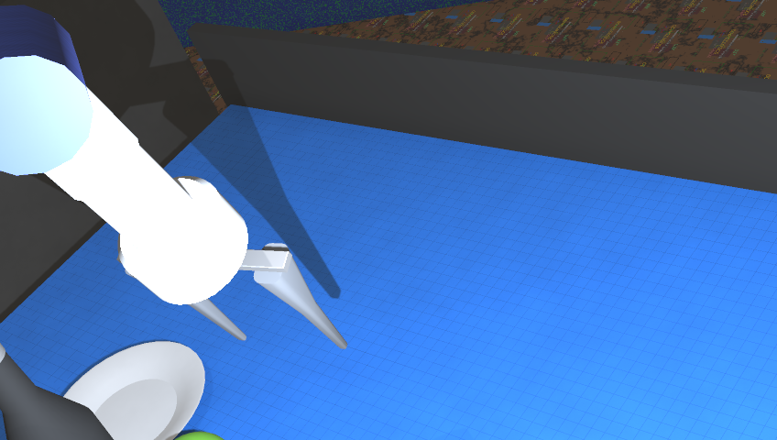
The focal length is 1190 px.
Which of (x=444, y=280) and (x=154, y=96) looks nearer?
(x=444, y=280)

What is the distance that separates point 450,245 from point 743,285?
322 mm

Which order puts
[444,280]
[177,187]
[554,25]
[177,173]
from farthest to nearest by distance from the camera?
[554,25]
[177,173]
[444,280]
[177,187]

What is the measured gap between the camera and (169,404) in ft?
4.038

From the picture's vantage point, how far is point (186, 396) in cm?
122.1

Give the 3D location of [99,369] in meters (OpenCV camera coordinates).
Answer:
(-0.315, 0.163, 1.293)

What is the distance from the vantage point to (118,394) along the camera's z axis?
1272 mm

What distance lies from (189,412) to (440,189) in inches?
15.07

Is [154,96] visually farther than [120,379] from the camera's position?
Yes

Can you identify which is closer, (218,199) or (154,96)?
(218,199)

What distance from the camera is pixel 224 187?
1520 mm

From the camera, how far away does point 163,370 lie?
126.9 cm

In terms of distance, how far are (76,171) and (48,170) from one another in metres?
0.032

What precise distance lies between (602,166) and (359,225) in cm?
28.2

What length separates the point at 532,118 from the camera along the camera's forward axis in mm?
1299

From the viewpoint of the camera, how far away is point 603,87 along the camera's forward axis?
1.198 m

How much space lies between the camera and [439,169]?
1.384 m

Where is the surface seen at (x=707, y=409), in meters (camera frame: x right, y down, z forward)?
(0.267, 0.158, 0.990)

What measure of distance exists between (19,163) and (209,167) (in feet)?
3.357

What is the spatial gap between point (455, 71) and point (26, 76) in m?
0.833

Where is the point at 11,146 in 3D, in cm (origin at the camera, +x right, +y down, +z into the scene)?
(-17.3, -3.4, 54.5)

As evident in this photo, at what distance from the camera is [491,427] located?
105.8cm

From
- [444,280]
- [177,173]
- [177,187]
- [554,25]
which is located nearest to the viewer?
[177,187]
